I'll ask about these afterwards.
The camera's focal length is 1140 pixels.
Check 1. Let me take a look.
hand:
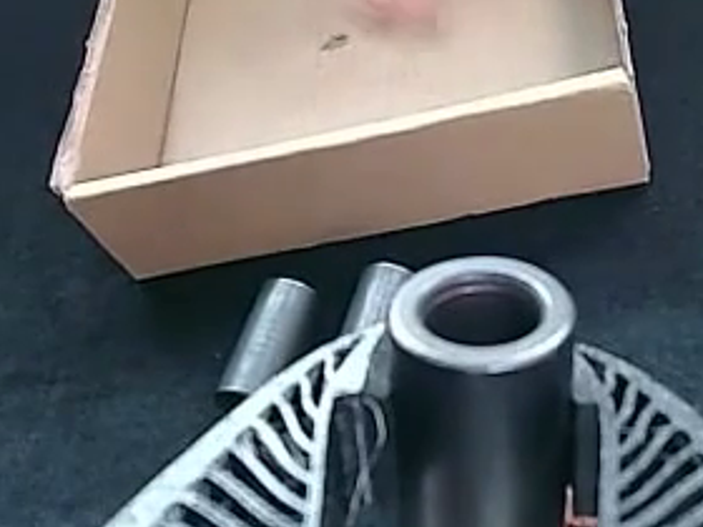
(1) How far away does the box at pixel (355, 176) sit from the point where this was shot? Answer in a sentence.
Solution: That's 30.3cm.
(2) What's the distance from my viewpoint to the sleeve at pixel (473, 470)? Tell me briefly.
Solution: Estimated at 12.1cm.
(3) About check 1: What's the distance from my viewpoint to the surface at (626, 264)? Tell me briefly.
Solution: 30.7cm or so.
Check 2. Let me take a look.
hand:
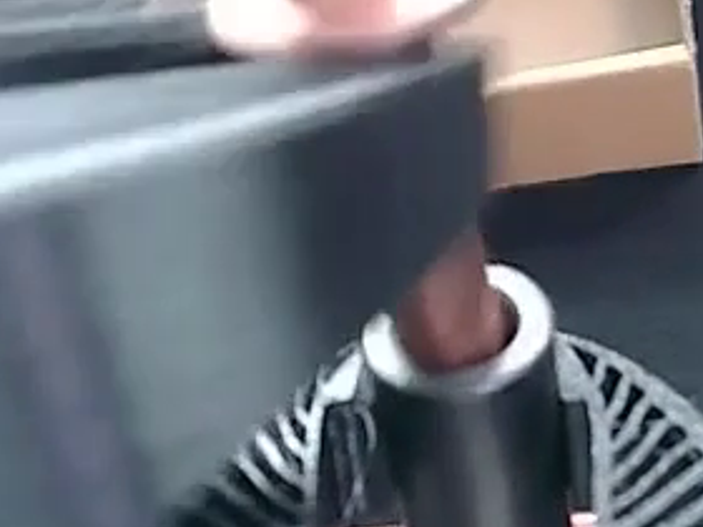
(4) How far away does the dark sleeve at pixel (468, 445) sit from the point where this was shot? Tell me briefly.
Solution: 11.8cm from the camera.
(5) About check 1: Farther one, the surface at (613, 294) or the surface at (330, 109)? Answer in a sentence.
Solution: The surface at (330, 109) sits farther back.
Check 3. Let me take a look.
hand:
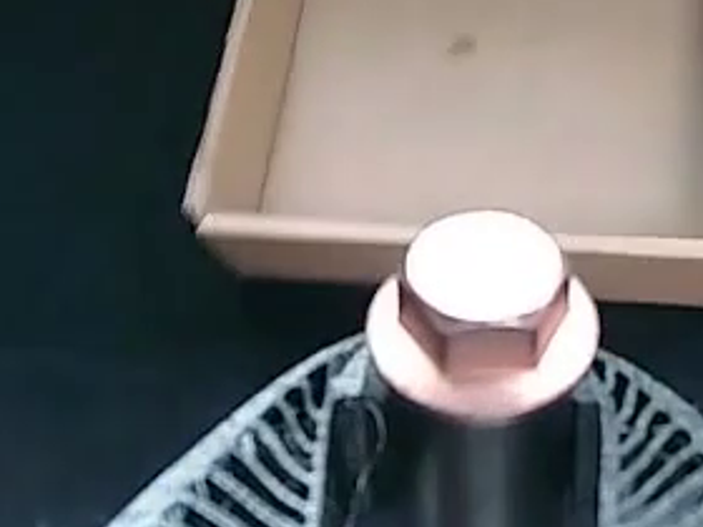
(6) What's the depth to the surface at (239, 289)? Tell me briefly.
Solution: Looks like 36.1cm.
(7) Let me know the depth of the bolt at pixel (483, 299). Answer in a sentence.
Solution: It's 11.3cm away.
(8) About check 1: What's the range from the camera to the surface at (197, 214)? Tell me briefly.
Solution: 31.8cm, roughly.
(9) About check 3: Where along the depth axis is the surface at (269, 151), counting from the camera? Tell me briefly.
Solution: 36.4cm or so.
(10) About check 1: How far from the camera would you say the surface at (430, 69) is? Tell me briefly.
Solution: Around 36.5cm.
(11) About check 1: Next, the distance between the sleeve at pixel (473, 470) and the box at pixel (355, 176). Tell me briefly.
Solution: Around 18.8cm.
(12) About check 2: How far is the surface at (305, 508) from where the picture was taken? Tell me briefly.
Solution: About 10.3cm from the camera.
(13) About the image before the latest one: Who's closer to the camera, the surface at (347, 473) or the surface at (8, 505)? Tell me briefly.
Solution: the surface at (8, 505)
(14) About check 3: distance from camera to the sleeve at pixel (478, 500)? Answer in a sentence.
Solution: I'd say 12.4cm.
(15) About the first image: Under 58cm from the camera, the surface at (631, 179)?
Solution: Yep.
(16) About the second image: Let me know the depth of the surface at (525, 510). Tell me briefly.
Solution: Roughly 12.6cm.
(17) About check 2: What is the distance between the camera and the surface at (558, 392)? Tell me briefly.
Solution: 12.1cm from the camera.
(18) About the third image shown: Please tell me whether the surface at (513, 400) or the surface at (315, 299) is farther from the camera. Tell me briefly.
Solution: the surface at (315, 299)
